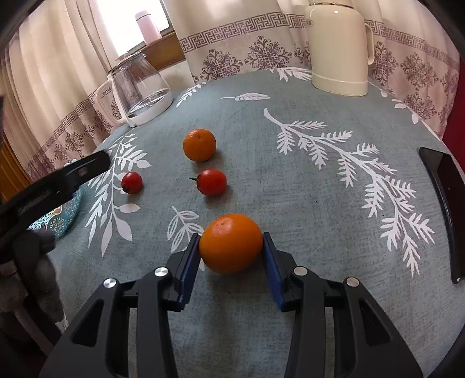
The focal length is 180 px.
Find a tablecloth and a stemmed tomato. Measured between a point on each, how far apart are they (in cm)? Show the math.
Tablecloth: at (291, 203), depth ≈ 14.2 cm
Stemmed tomato: at (211, 182), depth ≈ 15.9 cm
Difference across the image ≈ 6.9 cm
Depth difference = 15.9 - 14.2 = 1.7 cm
Straight-line distance = √(difference across the image² + depth difference²) = √(6.9² + 1.7²) = 7.1 cm
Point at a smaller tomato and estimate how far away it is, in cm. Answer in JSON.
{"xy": [132, 182], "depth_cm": 20.4}
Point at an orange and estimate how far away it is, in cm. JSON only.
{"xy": [230, 243], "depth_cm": 9.9}
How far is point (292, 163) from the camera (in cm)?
16.9
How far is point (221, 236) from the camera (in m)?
0.10
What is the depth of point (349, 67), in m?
0.21
